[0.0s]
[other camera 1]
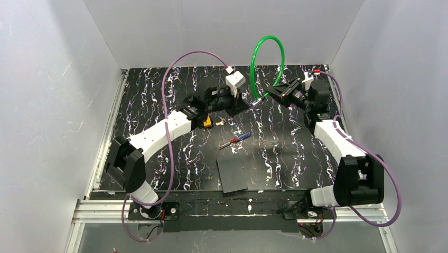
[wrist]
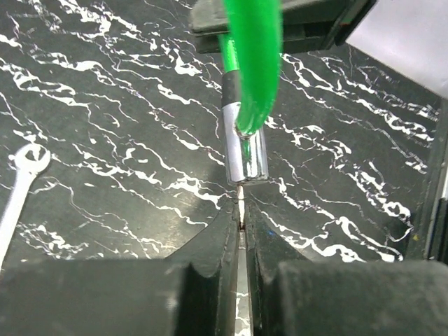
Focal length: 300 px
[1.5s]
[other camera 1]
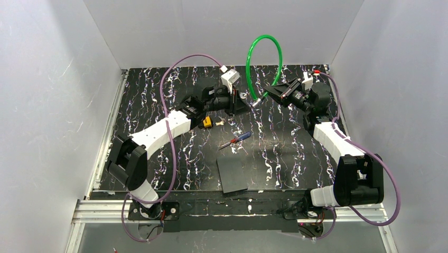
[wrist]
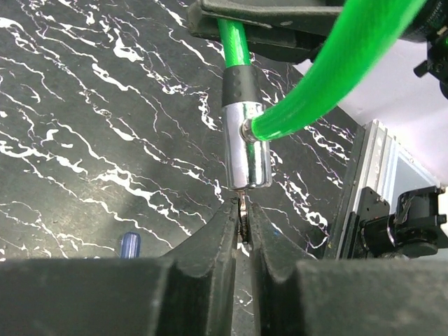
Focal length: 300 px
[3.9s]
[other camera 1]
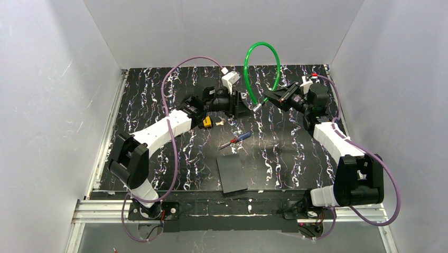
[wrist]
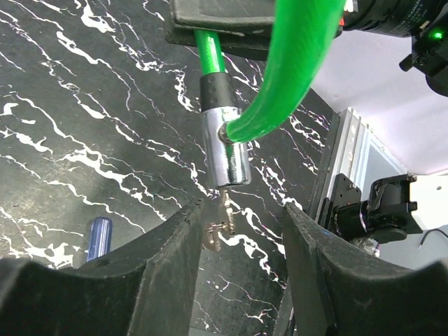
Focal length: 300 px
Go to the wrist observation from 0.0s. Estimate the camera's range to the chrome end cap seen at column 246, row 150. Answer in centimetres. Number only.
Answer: 14.0
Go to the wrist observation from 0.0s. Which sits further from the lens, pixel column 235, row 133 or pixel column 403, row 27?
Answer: pixel column 403, row 27
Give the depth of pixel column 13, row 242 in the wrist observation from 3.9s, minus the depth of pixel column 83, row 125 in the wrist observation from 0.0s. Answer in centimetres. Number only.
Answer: -12.2
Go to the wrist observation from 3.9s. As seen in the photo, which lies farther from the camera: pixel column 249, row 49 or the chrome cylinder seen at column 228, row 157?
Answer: pixel column 249, row 49
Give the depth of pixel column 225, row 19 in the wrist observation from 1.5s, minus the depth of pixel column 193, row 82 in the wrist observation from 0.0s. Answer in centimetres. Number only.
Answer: -31.5
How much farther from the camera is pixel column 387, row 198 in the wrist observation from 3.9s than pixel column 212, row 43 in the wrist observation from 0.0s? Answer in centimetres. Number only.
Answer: 26.1
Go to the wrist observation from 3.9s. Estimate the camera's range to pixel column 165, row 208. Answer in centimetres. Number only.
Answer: 37.0
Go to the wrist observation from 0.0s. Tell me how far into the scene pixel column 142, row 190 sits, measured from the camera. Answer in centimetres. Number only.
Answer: 38.4
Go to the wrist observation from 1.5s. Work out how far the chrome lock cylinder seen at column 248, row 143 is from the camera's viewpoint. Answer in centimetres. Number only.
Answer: 13.6
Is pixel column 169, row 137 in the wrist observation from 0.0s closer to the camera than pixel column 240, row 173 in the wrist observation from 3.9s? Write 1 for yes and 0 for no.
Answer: 0
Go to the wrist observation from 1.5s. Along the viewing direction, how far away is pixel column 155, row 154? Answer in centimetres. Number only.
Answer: 39.8
